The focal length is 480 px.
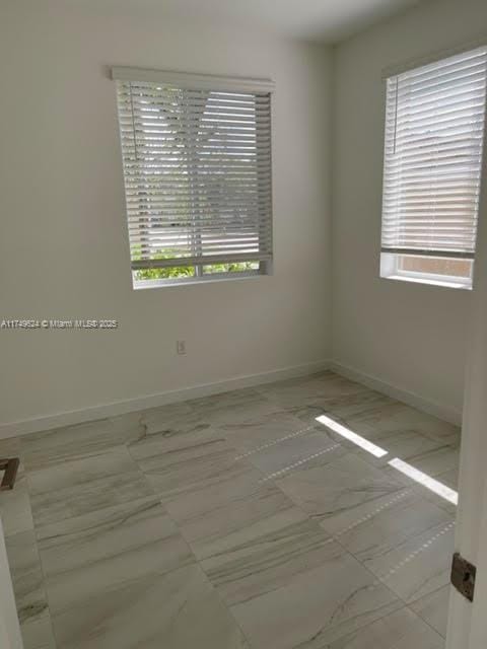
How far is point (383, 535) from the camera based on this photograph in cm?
211

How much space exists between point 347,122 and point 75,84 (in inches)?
79.2

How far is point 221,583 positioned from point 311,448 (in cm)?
117

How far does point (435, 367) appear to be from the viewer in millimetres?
3256

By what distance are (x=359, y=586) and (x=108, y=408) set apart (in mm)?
2170

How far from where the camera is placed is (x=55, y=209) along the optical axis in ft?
10.0

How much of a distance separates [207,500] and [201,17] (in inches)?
118

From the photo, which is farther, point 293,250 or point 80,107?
point 293,250

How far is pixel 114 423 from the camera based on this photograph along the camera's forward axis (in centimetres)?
332

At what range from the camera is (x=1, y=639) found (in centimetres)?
74

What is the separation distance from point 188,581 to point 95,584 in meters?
0.36

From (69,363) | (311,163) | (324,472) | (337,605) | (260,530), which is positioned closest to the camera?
(337,605)

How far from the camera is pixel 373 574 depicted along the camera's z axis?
1890mm

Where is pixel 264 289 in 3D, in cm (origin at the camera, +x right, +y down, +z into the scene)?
(17, -28, 387)

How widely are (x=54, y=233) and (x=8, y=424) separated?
129 cm

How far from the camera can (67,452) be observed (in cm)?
292

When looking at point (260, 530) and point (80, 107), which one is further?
point (80, 107)

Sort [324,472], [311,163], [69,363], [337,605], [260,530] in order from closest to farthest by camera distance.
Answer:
[337,605] → [260,530] → [324,472] → [69,363] → [311,163]

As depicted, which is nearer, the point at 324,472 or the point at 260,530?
the point at 260,530

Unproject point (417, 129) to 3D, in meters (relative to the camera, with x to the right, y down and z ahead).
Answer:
(1.14, -1.28, 3.13)

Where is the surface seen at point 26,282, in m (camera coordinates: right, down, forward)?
(-1.39, -0.27, 3.04)

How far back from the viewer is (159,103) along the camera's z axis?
10.6ft

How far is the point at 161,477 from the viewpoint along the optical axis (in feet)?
8.62
